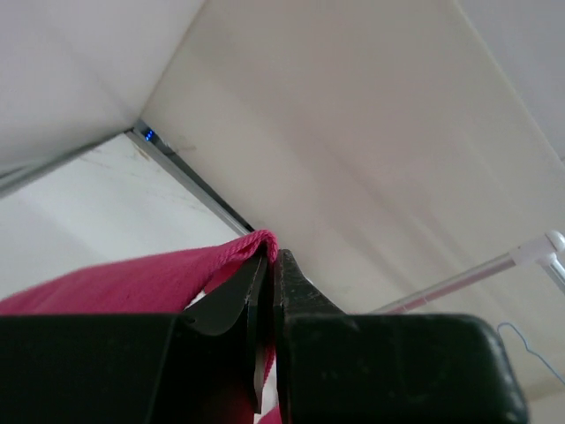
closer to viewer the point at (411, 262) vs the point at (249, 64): The point at (249, 64).
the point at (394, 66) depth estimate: 56.7 cm.
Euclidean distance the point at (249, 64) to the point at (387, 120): 26.8 cm.
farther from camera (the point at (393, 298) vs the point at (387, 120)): The point at (393, 298).
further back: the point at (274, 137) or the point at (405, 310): The point at (274, 137).
